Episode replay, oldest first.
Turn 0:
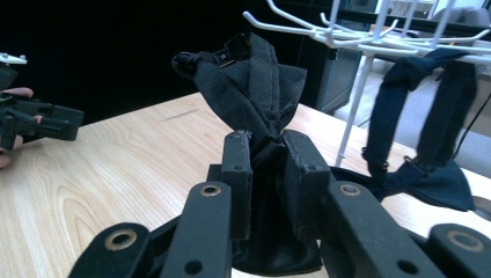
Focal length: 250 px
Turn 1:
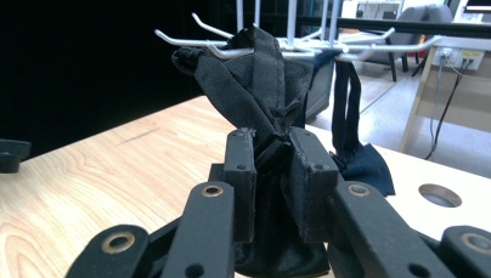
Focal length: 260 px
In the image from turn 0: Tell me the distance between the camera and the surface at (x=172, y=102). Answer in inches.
21.7 inches
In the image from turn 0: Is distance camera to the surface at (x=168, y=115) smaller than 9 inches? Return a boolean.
False
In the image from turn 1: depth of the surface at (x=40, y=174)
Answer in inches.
16.2 inches
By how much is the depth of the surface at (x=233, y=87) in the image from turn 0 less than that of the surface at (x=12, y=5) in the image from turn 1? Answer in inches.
27.1 inches
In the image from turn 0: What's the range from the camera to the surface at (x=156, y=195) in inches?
12.6 inches
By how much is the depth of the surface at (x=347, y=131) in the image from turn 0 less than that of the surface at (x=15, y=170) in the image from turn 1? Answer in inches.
3.2 inches
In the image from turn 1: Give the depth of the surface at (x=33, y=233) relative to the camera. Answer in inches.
12.1 inches
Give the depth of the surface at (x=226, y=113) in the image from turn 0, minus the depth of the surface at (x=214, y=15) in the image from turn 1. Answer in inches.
-49.2 inches
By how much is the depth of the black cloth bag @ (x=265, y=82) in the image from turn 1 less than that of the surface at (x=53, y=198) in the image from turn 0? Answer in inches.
7.4 inches
